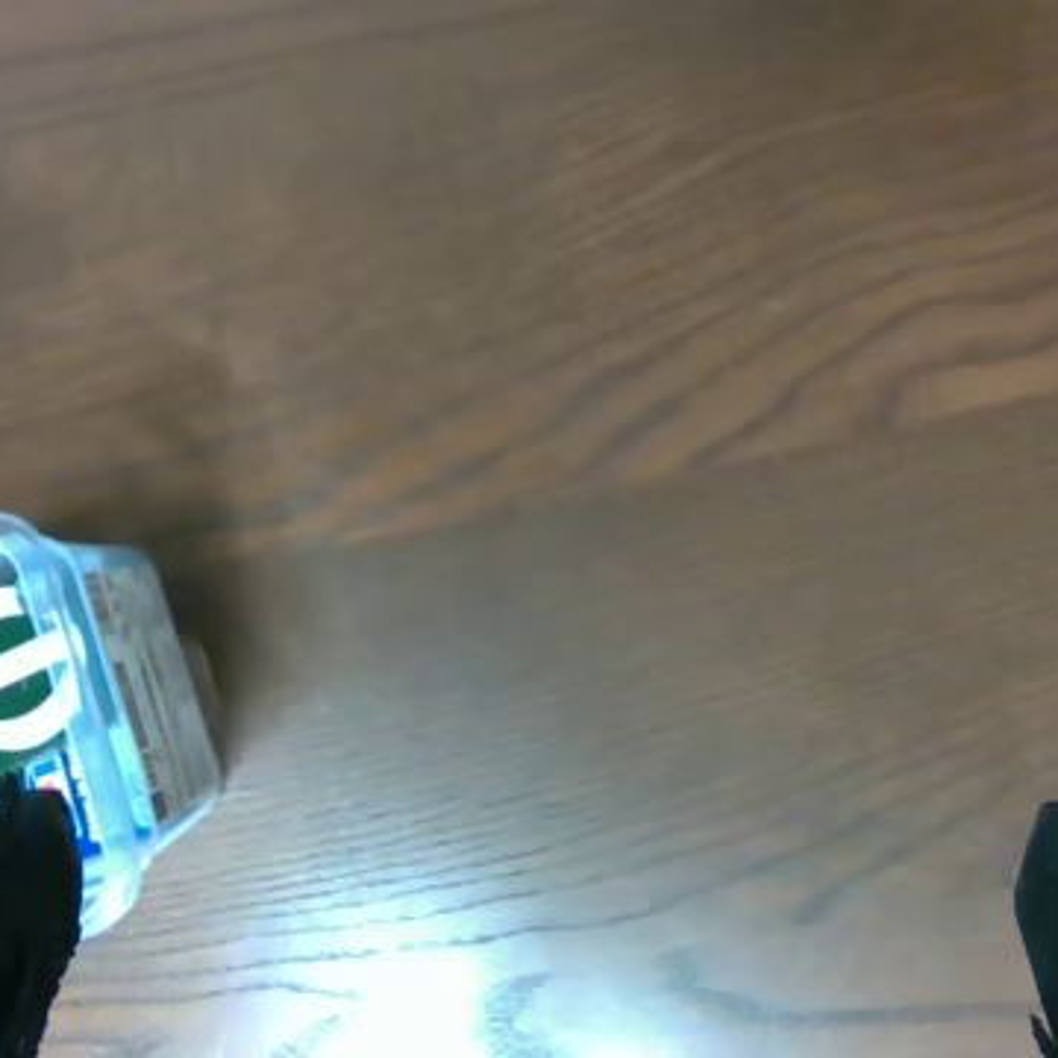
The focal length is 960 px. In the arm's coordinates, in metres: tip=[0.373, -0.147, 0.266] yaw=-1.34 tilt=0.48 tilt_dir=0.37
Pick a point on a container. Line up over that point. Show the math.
Container: pixel (127, 762)
Spot straight below the gripper: (599, 646)
Gap right in the picture ≈ -0.150 m
Gap up in the picture ≈ -0.034 m
Picture right, in the arm's axes = (cos(yaw), sin(yaw)) = (cos(-1.34), sin(-1.34)) = (0.229, -0.973)
Picture up, in the arm's axes = (-sin(yaw), cos(yaw)) = (0.973, 0.229)
Move = gap right × picture right + gap up × picture up = -0.150 × (0.229, -0.973) + (-0.034) × (0.973, 0.229) = (-0.067, 0.138) m
New position = tip + move = (0.373, -0.147) + (-0.067, 0.138) = (0.306, -0.009) m
Distance to move = √((-0.067)² + 0.138²) = 0.153 m
Lined up before the move (within 0.02 m)? 0.153 ≥ 0.02, so no
